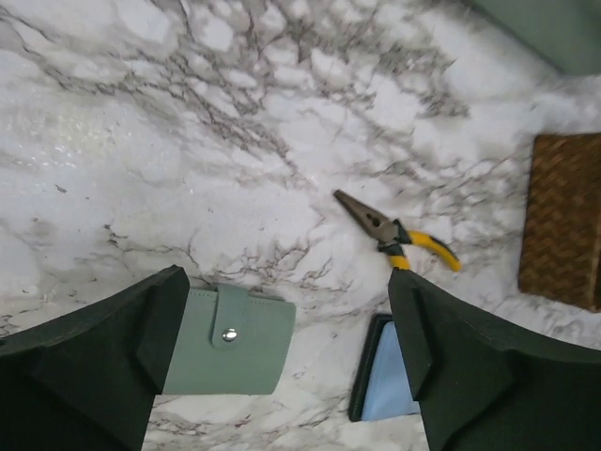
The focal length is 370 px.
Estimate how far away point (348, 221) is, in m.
0.316
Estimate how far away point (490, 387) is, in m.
0.071
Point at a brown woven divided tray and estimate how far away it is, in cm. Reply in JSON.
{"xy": [560, 268], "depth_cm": 39.6}
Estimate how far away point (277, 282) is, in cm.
29.3
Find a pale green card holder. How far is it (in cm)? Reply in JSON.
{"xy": [232, 343], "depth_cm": 25.6}
